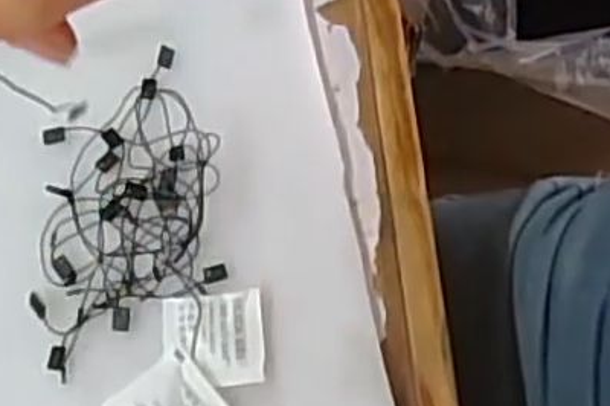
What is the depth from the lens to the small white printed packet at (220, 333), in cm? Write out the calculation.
Edge pixels: (161, 339), (265, 339)
Real span across the line of sight ≈ 4.4 cm
Span in the image = 265 - 161 = 104 px
Focal length ≈ 980 px
Distance from the camera = focal length * real span / span in the image = 980 * 4.4 / 104 = 41.5 cm
